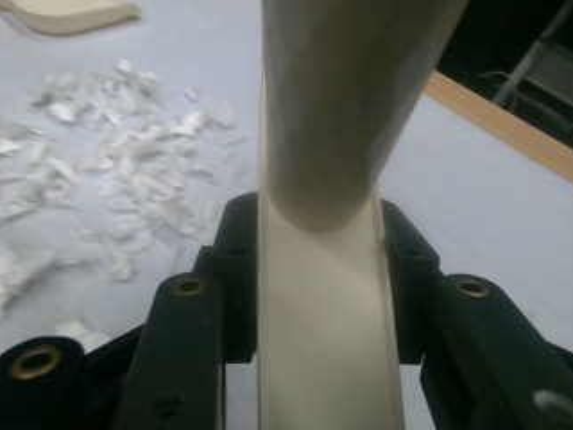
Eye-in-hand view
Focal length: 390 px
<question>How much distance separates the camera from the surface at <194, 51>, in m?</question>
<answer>Close to 0.374 m.</answer>
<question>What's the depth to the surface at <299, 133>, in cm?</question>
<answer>About 7.4 cm from the camera.</answer>
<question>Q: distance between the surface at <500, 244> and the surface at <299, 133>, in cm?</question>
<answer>They're about 26.9 cm apart.</answer>
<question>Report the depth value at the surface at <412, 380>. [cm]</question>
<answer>21.4 cm or so.</answer>
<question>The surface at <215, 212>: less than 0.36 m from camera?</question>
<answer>yes</answer>
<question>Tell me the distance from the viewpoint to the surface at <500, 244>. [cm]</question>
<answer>Around 29.0 cm.</answer>
